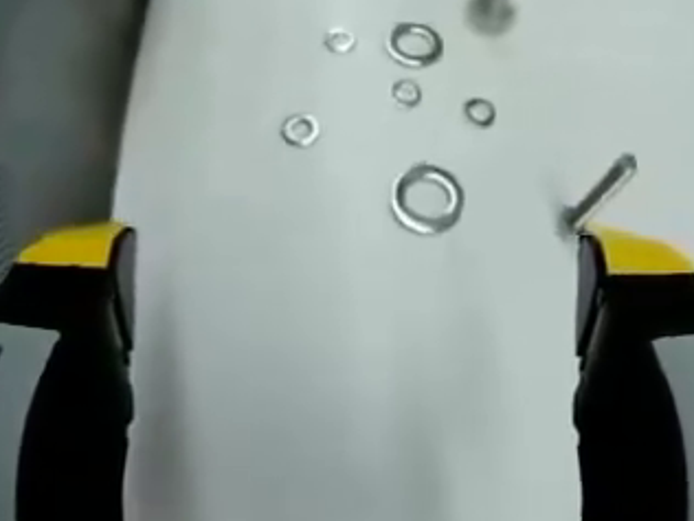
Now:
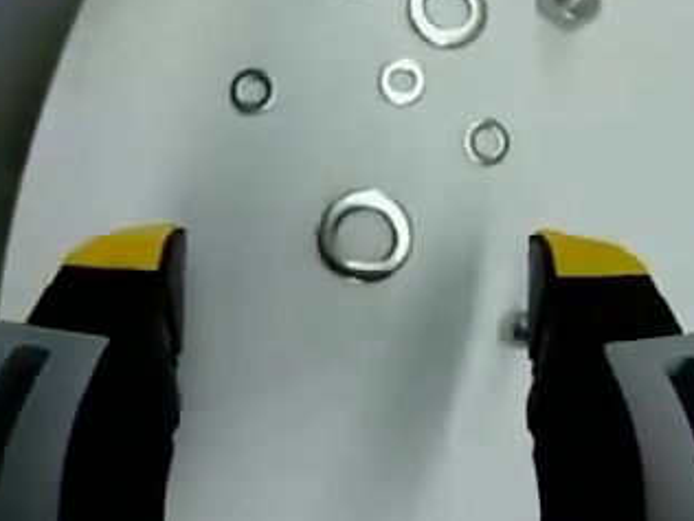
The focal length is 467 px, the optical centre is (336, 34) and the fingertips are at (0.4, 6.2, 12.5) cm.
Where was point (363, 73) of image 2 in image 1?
[374, 97]
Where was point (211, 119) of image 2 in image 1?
[273, 156]
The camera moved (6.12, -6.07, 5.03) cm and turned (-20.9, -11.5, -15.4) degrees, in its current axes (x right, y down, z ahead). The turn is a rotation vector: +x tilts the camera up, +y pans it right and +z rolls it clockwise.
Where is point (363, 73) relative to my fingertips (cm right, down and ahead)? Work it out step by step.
Same point in image 1: (374, 97)
Lens distortion: small
Without the rotation = (374, 97) rotated by (20.9, 11.5, 15.4) degrees = (477, -53)
Disparity in y = -53 - 73 = -126 px
Pixels from centre = -53 - 34 = -87 px
Depth = (focal length * move down - pixels from centre * move ahead) / disparity = (467 * (-6.07) - (-87) * 5.03) / (-126) = (-2834.69 - (-437.61)) / (-126) = -2397.08 / (-126) = 19.0 cm
Right of the camera = (x - centre x) * depth / focal length = (363 - 336) * 19.0 / 467 = 1.1 cm
Down from the camera = (y - centre y) * depth / focal length = (73 - 34) * 19.0 / 467 = 1.6 cm
From the fingertips = (right, down, depth) - fingertips = (1.1, 1.6, 19.0) - (0.4, 6.2, 12.5) = (0.7, -4.6, 6.5) cm
If I closed now, would that point be between the fingertips? no
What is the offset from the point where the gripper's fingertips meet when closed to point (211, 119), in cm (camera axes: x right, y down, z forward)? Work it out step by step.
Same point in image 1: (273, 156)
Lens distortion: small
Without the rotation = (273, 156) rotated by (20.9, 11.5, 15.4) degrees = (361, -24)
Disparity in x = 361 - 211 = 150 px
Pixels from centre = 361 - 336 = 25 px
Depth = (focal length * move right - pixels from centre * move ahead) / disparity = (467 * 6.12 - 25 * 5.03) / 150 = (2858.04 - 125.75) / 150 = 2732.29 / 150 = 18.2 cm
Right of the camera: about -5.0 cm
Down from the camera: about 3.4 cm
From the fingertips = (right, down, depth) - fingertips = (-5.0, 3.4, 18.2) - (0.4, 6.2, 12.5) = (-5.4, -2.8, 5.7) cm
If I closed now, would that point be between the fingertips? no
